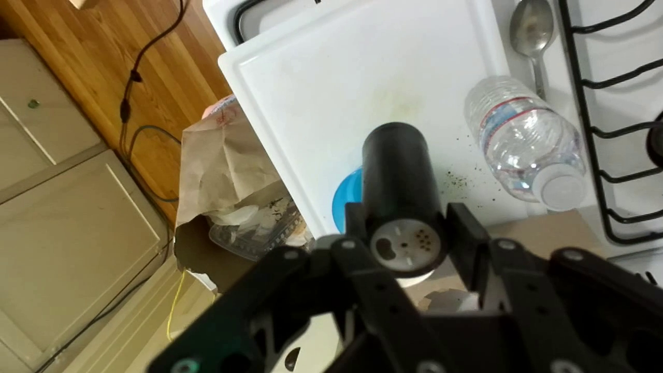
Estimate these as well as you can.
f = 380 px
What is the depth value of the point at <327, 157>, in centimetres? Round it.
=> ~46 cm.
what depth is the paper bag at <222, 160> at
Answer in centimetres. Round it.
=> ~71 cm.
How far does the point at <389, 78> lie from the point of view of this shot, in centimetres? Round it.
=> ~41 cm.
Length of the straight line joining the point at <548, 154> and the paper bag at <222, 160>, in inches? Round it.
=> ~23 in.
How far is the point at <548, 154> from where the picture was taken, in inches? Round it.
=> ~10 in.
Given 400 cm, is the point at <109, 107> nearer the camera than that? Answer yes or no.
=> Yes.
